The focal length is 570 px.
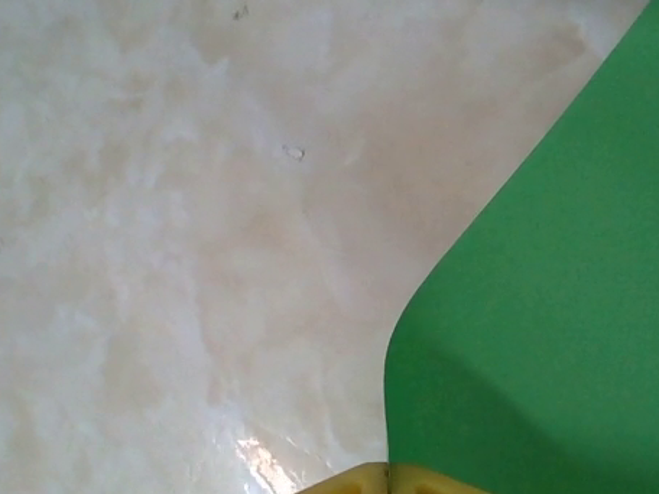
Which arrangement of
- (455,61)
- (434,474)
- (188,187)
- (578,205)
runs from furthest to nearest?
1. (188,187)
2. (455,61)
3. (578,205)
4. (434,474)

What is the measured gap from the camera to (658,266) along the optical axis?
104mm

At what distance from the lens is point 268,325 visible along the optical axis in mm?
142

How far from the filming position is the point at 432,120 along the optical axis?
14.2 centimetres

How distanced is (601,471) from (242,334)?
0.09 metres

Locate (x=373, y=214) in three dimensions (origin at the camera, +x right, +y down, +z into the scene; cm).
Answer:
(1.1, -0.8, 14.0)

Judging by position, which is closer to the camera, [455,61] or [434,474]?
[434,474]

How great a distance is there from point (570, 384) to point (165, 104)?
144 mm

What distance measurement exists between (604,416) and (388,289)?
0.177ft

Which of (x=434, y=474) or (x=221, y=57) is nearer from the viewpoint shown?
(x=434, y=474)

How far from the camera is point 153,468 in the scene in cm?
14.1

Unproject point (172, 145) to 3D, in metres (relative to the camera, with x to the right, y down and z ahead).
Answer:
(-0.046, -0.030, 0.177)

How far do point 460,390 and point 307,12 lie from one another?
119 mm

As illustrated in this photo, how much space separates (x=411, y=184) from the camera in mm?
139

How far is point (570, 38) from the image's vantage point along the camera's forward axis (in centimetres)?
13.4

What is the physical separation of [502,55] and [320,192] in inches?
2.24

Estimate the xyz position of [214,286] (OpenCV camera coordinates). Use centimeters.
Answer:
(-3.0, 1.1, 15.3)

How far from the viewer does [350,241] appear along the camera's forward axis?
5.52 inches

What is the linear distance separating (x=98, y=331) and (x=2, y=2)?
6.22 inches

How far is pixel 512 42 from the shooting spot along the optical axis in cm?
14.0

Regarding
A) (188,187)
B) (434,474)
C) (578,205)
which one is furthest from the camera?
(188,187)

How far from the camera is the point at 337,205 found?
145mm

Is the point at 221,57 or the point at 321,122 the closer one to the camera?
the point at 321,122
